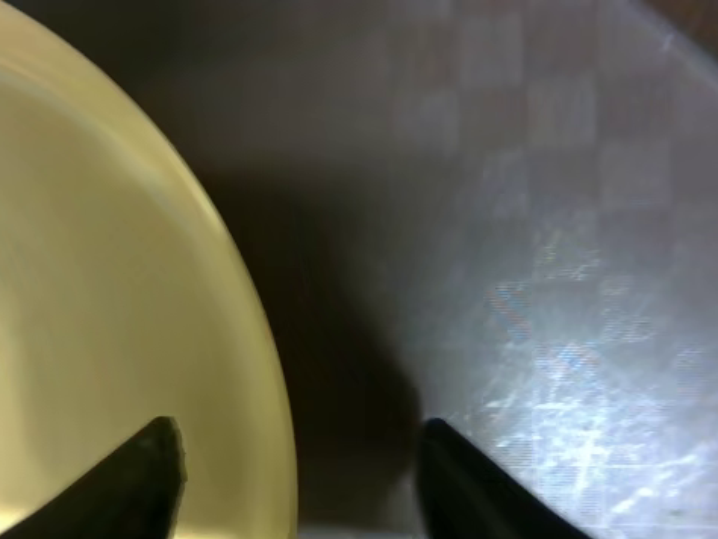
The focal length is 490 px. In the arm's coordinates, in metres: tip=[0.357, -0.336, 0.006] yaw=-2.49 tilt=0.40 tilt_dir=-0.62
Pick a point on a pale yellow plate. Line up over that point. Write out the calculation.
Pale yellow plate: pixel (35, 312)
Where the gripper would land: (293, 429)
Offset right in the picture ≈ -0.057 m
Offset up in the picture ≈ 0.024 m
Picture right, in the arm's axes = (cos(yaw), sin(yaw)) = (cos(-2.49), sin(-2.49)) = (-0.795, -0.606)
Picture up, in the arm's axes = (-sin(yaw), cos(yaw)) = (0.606, -0.795)
Move = offset right × picture right + offset up × picture up = -0.057 × (-0.795, -0.606) + 0.024 × (0.606, -0.795) = (0.060, 0.015) m
Target = tip + move = (0.357, -0.336) + (0.060, 0.015) = (0.417, -0.321) m
Distance to move = √(0.060² + 0.015²) = 0.062 m
Lined up before moving (within 0.02 m)? 0.062 ≥ 0.02, so no
